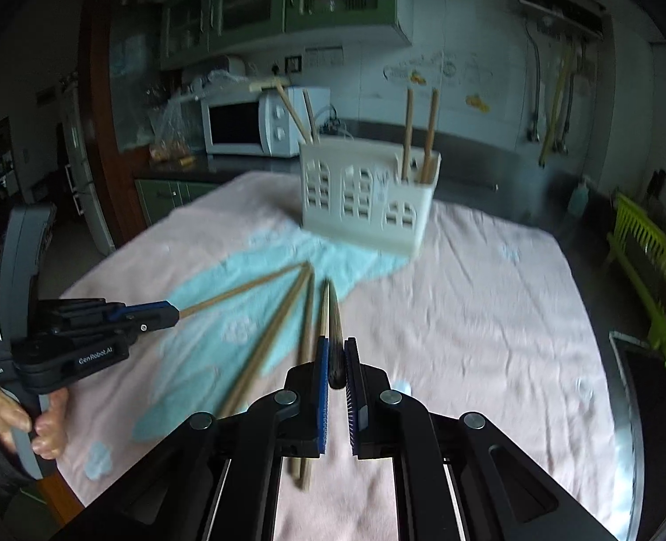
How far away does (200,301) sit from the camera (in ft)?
0.99

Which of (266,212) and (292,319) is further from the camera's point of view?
(266,212)

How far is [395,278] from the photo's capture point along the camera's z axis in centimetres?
34.2

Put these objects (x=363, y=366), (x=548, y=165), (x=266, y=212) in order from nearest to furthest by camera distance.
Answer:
(x=363, y=366)
(x=266, y=212)
(x=548, y=165)

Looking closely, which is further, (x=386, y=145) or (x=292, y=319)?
(x=386, y=145)

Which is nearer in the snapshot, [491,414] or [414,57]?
[491,414]

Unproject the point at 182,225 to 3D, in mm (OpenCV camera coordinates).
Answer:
(-284, -86, 453)

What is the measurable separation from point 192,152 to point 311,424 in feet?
4.37

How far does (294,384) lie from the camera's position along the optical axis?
0.291 ft

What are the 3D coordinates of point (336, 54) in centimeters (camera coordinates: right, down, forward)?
(1.6, -90.8, 87.8)

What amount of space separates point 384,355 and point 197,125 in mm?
1294

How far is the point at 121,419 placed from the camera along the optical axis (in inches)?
6.63

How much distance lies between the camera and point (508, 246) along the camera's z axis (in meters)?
0.42

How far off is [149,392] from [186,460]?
8.49 inches

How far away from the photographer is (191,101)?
95.4cm

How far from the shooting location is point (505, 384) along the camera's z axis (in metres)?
0.21

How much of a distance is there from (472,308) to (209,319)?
0.31 meters

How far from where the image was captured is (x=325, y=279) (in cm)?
33.8

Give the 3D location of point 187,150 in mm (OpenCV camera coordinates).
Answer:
(-667, -554, 1035)

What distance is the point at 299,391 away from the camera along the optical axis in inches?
3.34

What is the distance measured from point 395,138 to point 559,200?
74.1cm

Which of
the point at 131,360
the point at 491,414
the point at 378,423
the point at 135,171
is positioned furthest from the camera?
the point at 135,171

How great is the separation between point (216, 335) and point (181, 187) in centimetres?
86.7
